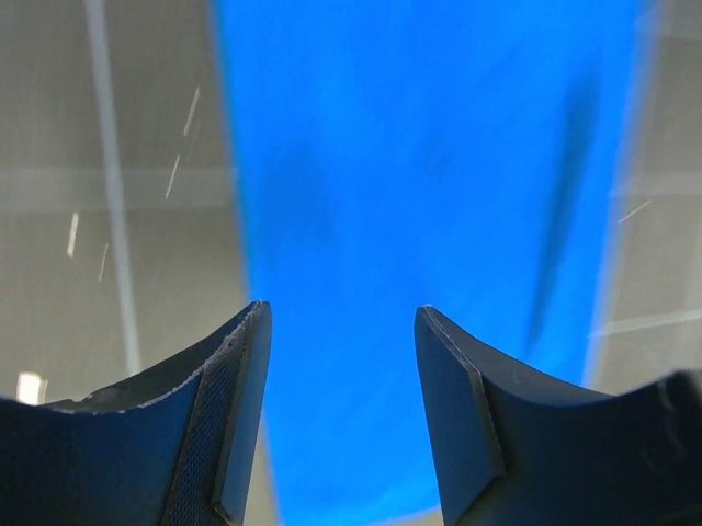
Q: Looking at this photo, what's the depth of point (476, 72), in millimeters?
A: 235 millimeters
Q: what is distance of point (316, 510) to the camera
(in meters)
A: 0.270 meters
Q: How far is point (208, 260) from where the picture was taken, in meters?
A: 0.213 meters
